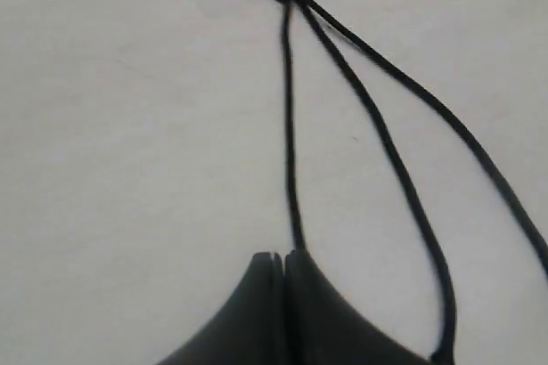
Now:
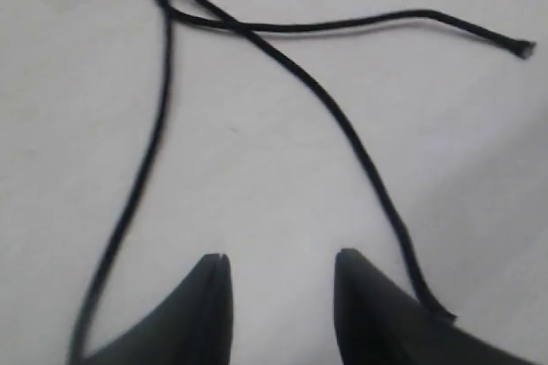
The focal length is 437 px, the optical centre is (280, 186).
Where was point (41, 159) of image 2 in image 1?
[203, 137]
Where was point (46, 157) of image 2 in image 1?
[208, 136]
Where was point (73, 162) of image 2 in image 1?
[230, 144]
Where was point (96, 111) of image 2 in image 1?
[253, 107]
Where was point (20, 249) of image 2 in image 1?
[179, 206]
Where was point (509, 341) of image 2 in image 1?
out of view
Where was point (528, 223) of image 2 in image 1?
out of view
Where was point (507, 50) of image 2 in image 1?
out of view
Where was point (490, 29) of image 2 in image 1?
out of view
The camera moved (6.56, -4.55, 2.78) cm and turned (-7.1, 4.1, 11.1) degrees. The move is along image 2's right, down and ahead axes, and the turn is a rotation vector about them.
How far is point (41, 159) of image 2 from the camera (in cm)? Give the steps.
Same point in image 1: (203, 137)
Lens distortion: small
Without the rotation = (203, 137) rotated by (7.1, -4.1, -11.1) degrees = (155, 100)
Disparity in x = 155 - 41 = 114 px
Pixels from centre = 155 - 280 = -125 px
Depth = (focal length * move right - pixels from centre * move ahead) / disparity = (437 * 6.56 - (-125) * 2.78) / 114 = (2866.72 - (-347.5)) / 114 = 3214.22 / 114 = 28.2 cm
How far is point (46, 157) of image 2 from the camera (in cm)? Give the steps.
Same point in image 1: (208, 136)
Lens distortion: small
Without the rotation = (208, 136) rotated by (7.1, -4.1, -11.1) degrees = (160, 98)
Disparity in x = 160 - 46 = 114 px
Pixels from centre = 160 - 280 = -120 px
Depth = (focal length * move right - pixels from centre * move ahead) / disparity = (437 * 6.56 - (-120) * 2.78) / 114 = (2866.72 - (-333.6)) / 114 = 3200.32 / 114 = 28.1 cm
